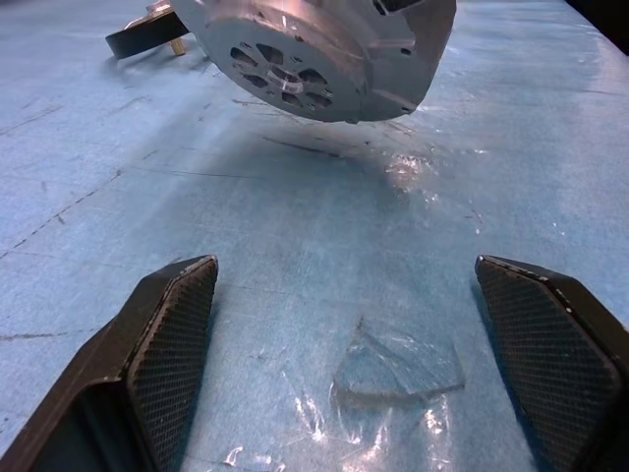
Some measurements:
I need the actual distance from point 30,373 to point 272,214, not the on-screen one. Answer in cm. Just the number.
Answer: 8.2
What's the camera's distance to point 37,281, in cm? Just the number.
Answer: 11.5
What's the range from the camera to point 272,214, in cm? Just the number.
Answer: 13.5
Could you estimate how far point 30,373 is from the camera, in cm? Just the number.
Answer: 9.4
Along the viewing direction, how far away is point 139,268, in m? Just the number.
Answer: 0.118
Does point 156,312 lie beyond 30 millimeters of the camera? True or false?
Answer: True.
